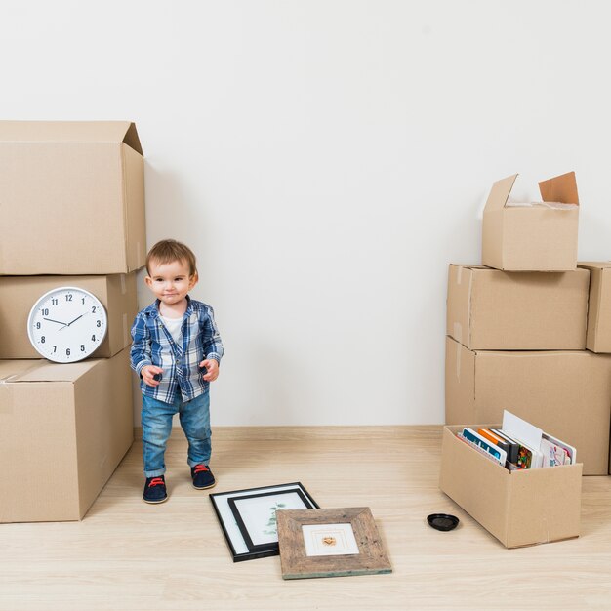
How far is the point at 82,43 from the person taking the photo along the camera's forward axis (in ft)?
6.02

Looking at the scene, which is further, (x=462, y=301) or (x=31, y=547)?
(x=462, y=301)

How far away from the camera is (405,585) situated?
120 cm

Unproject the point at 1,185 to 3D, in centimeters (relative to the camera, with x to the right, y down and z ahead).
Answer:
(-81, -32, 156)

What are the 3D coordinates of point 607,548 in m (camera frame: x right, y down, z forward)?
(0.69, 0.56, 1.34)

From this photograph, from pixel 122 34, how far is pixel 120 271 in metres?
0.78

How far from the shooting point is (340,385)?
79.8 inches

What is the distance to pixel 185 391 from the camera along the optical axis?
161 centimetres

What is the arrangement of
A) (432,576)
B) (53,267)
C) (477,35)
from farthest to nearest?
1. (477,35)
2. (53,267)
3. (432,576)

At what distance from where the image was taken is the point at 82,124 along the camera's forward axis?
168 cm

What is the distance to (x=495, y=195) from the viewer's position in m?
1.82

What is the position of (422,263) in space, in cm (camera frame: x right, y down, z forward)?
(40, -14, 199)

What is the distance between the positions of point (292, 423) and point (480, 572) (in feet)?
2.97

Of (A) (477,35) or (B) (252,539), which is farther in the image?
(A) (477,35)

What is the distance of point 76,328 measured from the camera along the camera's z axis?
62.8 inches

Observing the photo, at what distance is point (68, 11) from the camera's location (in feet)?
5.97

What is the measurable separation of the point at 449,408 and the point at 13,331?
1.39 m

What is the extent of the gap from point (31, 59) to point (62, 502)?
4.40ft

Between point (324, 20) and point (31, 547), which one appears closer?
point (31, 547)

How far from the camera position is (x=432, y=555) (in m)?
1.30

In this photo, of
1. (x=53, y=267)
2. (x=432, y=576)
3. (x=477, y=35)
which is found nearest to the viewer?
(x=432, y=576)

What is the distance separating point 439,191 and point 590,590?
1.23 meters

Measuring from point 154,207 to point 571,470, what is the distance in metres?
1.43
